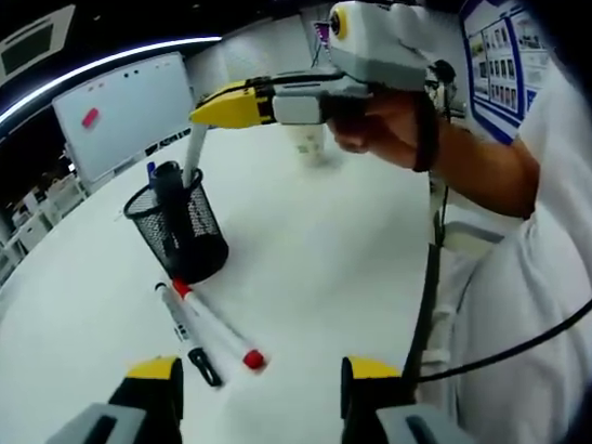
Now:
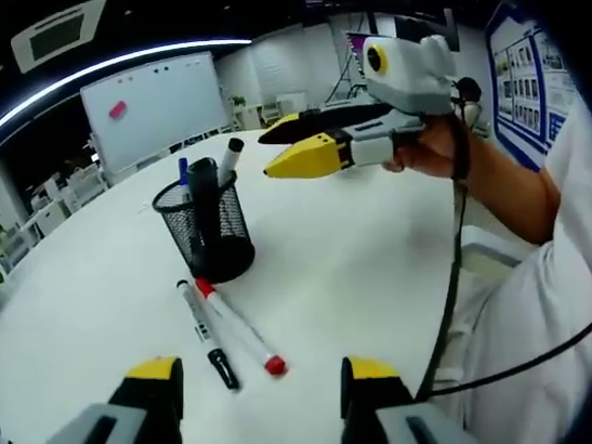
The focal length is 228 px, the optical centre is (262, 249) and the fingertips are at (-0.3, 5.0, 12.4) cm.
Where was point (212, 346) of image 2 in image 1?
[191, 346]
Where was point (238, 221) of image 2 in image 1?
[209, 220]
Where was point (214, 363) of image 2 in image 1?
[195, 362]
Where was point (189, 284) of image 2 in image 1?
[167, 286]
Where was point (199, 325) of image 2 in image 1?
[178, 326]
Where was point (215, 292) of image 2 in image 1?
[192, 292]
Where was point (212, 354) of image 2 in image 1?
[192, 354]
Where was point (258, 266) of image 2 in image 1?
[232, 263]
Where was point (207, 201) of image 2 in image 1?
[174, 204]
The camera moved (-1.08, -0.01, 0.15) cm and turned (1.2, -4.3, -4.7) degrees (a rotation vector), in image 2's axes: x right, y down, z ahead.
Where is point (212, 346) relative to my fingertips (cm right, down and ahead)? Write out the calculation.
Match in image 1: (191, 346)
Lens distortion: too large to triangulate
Depth ≈ 16.8 cm
Right of the camera ≈ -4.0 cm
Down from the camera ≈ 7.7 cm
From the fingertips = (right, down, depth) - fingertips = (-4.0, 7.7, 16.8) - (-0.3, 5.0, 12.4) = (-3.7, 2.7, 4.4) cm
Between the fingers? no
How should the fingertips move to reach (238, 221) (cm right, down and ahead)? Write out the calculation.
Match in image 1: (209, 220)
Lens distortion: small
With the camera's turn undone = (209, 220) rotated by (-1.2, 4.3, 4.7) degrees = (229, 222)
Parallax in x = 229 - 238 = -9 px, too small to triangulate
Depth ≈ 22.3 cm
Right of the camera = (x - centre x) · depth / focal length = (238 - 262) · 22.3 / 228 = -2.3 cm
Down from the camera = (y - centre y) · depth / focal length = (221 - 249) · 22.3 / 228 = -2.7 cm
From the fingertips = (right, down, depth) - fingertips = (-2.3, -2.7, 22.3) - (-0.3, 5.0, 12.4) = (-2.0, -7.7, 9.9) cm
Between the fingers? no
